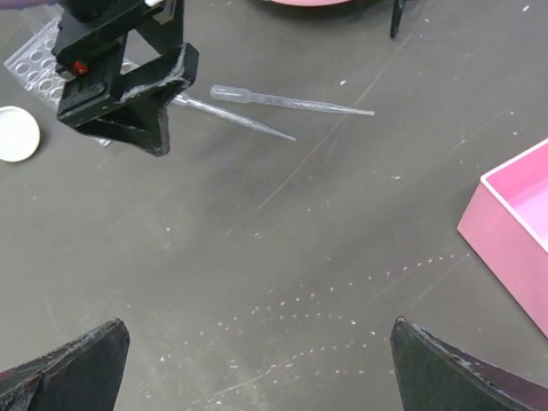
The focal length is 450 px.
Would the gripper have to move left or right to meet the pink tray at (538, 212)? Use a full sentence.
In this image, the pink tray at (538, 212) sits on the gripper's right.

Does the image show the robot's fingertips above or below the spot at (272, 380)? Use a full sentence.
The robot's fingertips appear above the spot at (272, 380) in the image.

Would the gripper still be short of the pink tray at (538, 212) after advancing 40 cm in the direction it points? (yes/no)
No.

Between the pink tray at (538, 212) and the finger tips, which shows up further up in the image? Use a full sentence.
The pink tray at (538, 212) is further up in the image.

